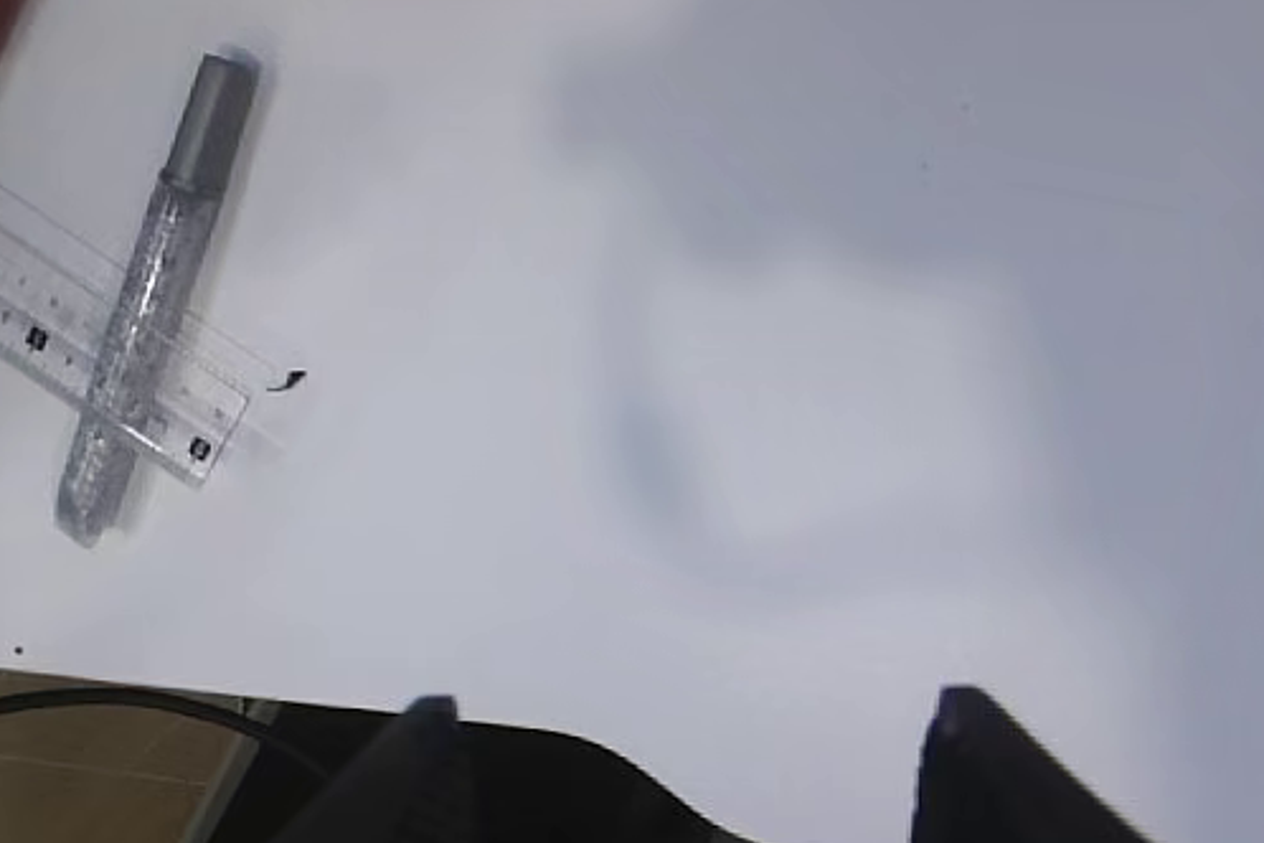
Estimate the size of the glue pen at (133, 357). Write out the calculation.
Actual size ≈ 13.0 cm
Endpoints: (74, 539), (232, 59)
Size in the image = √((232 - 74)² + (539 - 59)²) = 505 px
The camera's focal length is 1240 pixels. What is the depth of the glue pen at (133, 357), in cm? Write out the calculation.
Depth = focal length · actual size / size in the image = 1240 · 13.0 / 505 = 31.9 cm
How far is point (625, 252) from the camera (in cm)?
30.2
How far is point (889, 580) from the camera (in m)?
0.306
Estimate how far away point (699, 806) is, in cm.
32.4
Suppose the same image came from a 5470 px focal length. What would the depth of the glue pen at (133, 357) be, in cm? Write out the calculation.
Depth = focal length · actual size / size in the image = 5470 · 13.0 / 505 = 140.8 cm
